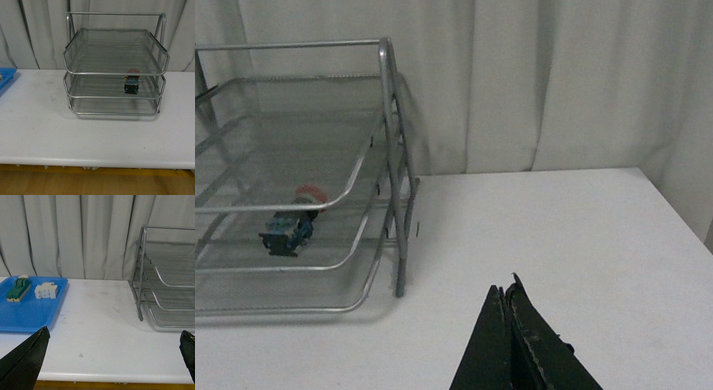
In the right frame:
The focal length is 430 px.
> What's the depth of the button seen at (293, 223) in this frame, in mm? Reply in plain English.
The camera sees the button seen at (293, 223) at a depth of 428 mm.
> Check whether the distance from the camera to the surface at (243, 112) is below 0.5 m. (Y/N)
N.
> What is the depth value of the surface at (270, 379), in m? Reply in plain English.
Measured from the camera, the surface at (270, 379) is 0.415 m away.
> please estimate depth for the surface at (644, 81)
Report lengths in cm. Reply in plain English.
Measured from the camera, the surface at (644, 81) is 65.3 cm away.
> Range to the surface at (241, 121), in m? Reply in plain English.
In this image, the depth of the surface at (241, 121) is roughly 0.670 m.
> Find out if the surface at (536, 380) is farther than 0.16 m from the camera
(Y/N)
N.
